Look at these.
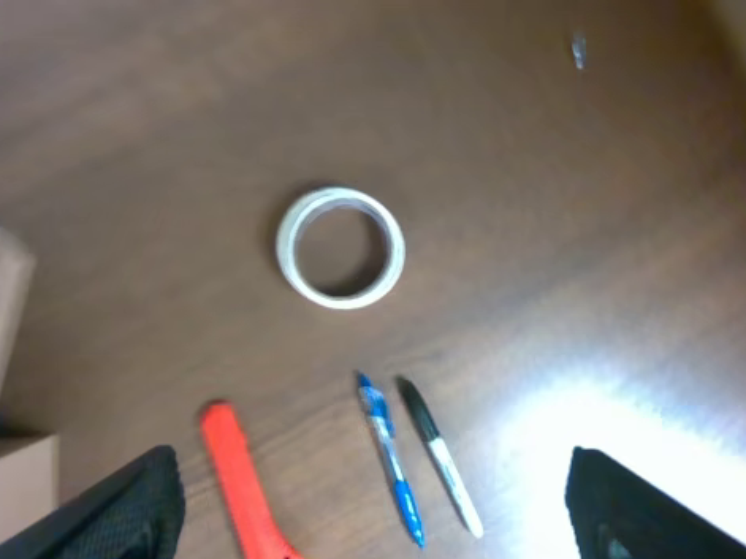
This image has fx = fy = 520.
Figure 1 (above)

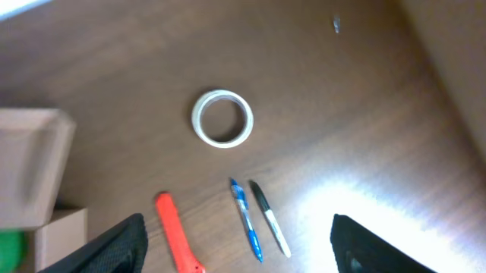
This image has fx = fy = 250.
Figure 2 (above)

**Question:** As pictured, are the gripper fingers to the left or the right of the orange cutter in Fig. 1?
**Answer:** right

